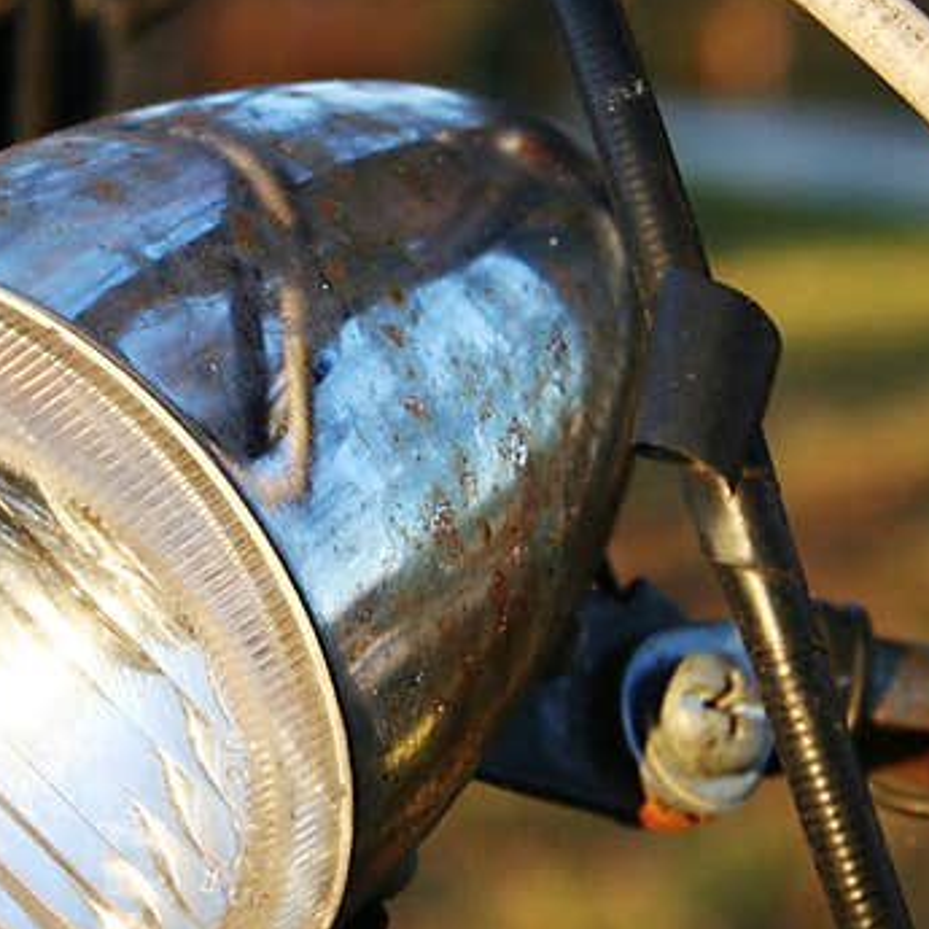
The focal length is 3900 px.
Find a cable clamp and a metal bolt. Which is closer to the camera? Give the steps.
Cable clamp: pixel (706, 372), depth ≈ 29.5 cm
Metal bolt: pixel (706, 736), depth ≈ 33.2 cm
Comparison: 29.5 < 33.2
Answer: cable clamp
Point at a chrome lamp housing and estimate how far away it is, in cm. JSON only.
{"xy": [109, 545], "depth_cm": 31.1}
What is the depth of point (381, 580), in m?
0.30
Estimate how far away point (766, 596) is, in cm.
29.5
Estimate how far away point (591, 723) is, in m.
0.34
